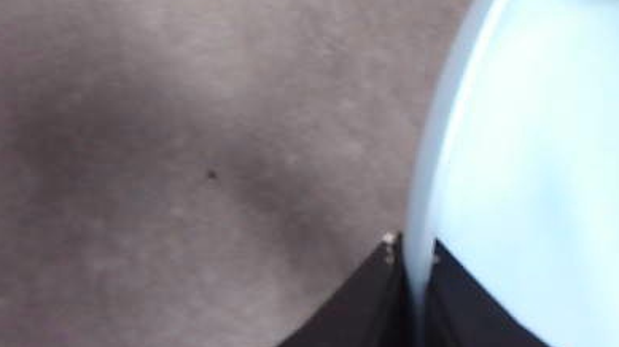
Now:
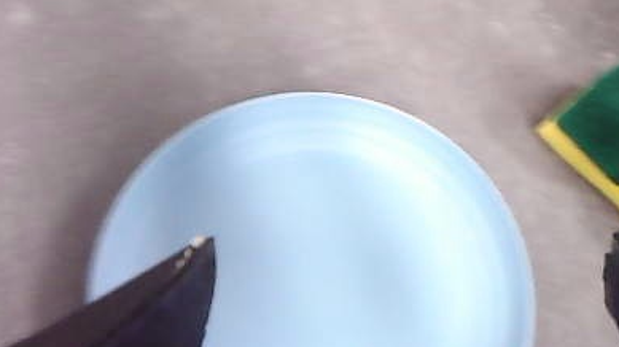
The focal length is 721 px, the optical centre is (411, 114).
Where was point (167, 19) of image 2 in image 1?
out of view
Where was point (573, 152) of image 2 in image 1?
hidden
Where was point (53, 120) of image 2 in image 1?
out of view
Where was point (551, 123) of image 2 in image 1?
hidden
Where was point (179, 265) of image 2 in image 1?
on the gripper
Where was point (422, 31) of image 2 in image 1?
out of view
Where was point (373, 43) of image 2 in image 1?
out of view
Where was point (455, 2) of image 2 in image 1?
out of view
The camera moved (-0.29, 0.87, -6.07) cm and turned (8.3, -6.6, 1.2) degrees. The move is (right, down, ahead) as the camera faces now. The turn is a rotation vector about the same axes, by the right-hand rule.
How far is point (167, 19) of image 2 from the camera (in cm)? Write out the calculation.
In image 1: out of view, so can't triangulate
Depth by eye: about 43.0 cm
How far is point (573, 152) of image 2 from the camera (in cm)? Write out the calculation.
In image 1: hidden, so can't triangulate
Depth by eye: about 42.1 cm
